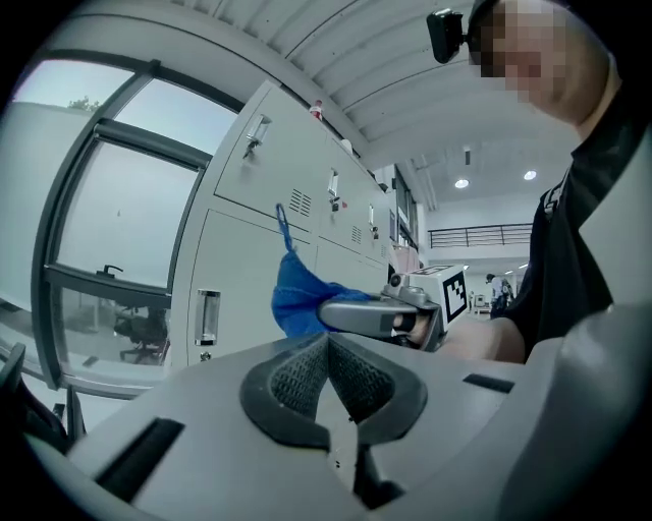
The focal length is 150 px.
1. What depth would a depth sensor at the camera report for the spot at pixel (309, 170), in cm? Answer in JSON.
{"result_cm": 43}
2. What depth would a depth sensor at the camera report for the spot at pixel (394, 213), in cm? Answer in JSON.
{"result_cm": 238}
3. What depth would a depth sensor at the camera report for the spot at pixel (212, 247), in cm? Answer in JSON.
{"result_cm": 25}
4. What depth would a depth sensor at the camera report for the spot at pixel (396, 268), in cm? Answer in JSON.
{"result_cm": 135}
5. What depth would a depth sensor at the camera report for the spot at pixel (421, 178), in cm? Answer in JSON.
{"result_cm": 425}
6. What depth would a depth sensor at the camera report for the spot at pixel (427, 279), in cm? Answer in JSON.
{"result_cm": 16}
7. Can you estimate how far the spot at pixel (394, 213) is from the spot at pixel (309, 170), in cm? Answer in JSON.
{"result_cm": 233}
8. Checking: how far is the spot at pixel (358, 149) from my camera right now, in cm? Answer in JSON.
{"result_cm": 152}
